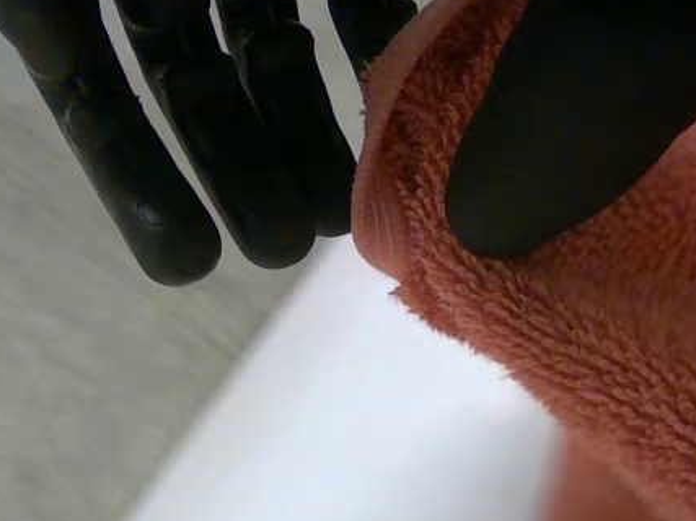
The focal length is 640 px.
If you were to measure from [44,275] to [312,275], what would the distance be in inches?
10.37

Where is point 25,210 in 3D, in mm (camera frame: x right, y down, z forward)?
(-299, -46, 591)

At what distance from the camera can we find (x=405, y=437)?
0.351 m

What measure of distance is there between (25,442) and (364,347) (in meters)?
0.338

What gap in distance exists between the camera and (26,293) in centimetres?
58.5

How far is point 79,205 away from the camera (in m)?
0.613

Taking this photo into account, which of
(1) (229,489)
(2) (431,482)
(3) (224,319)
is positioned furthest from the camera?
(3) (224,319)

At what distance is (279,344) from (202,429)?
0.367 feet

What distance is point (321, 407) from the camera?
451 mm

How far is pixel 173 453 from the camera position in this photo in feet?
2.073

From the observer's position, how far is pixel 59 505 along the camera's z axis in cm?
58.2

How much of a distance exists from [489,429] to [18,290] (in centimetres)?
46.5

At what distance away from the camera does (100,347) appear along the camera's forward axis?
0.611 m

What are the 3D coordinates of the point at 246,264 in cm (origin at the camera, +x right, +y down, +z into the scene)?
(-10.8, 0.5, 68.7)

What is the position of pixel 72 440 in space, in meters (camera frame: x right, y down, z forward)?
(-0.258, 0.169, 0.592)

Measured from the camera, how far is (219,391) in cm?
65.9

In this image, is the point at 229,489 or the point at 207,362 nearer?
the point at 229,489

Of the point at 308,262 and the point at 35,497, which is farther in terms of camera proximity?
the point at 308,262

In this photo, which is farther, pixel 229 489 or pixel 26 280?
pixel 26 280

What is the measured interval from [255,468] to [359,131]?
17.24 inches

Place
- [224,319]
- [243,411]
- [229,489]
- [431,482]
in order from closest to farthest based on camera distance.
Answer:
1. [431,482]
2. [229,489]
3. [243,411]
4. [224,319]

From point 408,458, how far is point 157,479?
0.376 metres

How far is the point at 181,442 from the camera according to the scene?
0.636 m
